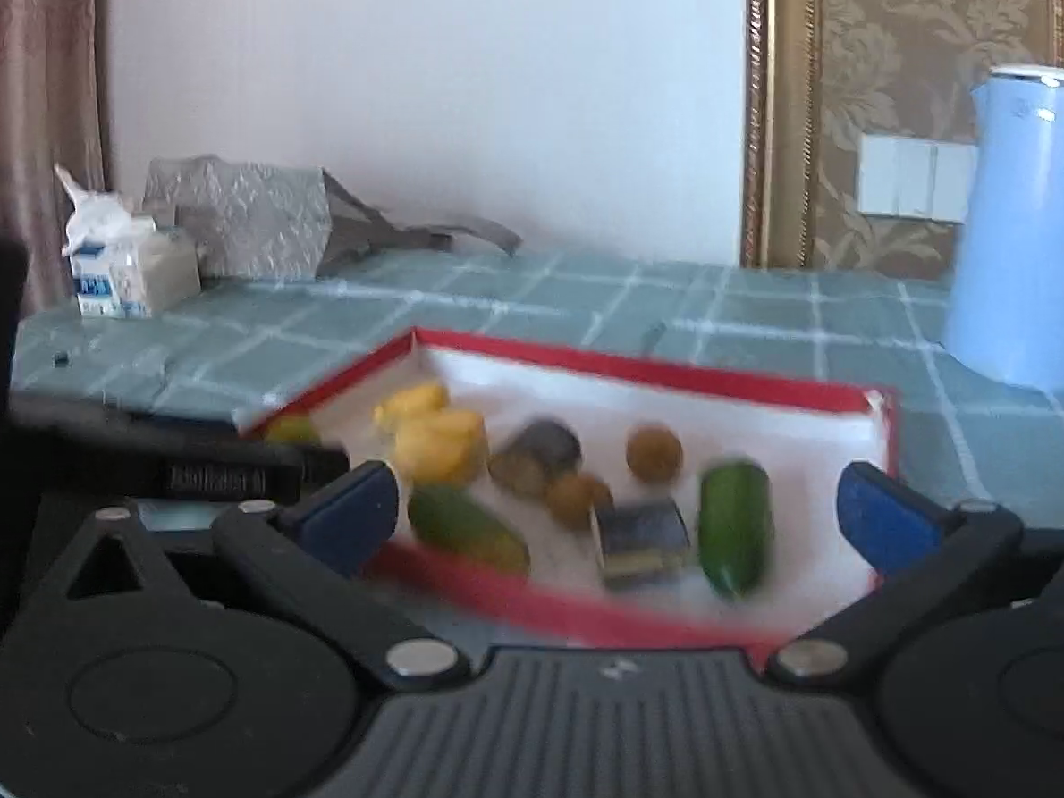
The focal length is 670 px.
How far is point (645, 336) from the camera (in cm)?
52.3
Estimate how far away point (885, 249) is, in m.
0.724
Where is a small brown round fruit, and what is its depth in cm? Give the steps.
Position in the image: (655, 455)
Endpoints: (654, 424), (654, 483)
Size in pixels = 483 - 424 = 59 px
True size: about 3.0 cm
Distance = focal length * true size / size in pixels = 670 * 3.0 / 59 = 34.1 cm
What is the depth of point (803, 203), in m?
0.723
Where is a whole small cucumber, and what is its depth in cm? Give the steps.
Position in the image: (735, 495)
Endpoints: (697, 528), (772, 528)
Size in pixels = 772 - 697 = 75 px
True size: about 3.1 cm
Distance = focal length * true size / size in pixels = 670 * 3.1 / 75 = 27.7 cm
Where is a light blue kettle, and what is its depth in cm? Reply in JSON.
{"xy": [1042, 293], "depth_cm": 40.8}
